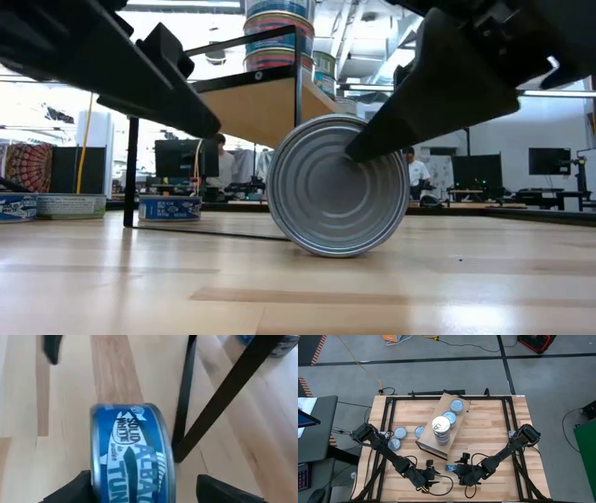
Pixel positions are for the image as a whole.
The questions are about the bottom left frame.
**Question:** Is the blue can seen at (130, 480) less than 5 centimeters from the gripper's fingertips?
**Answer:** Yes

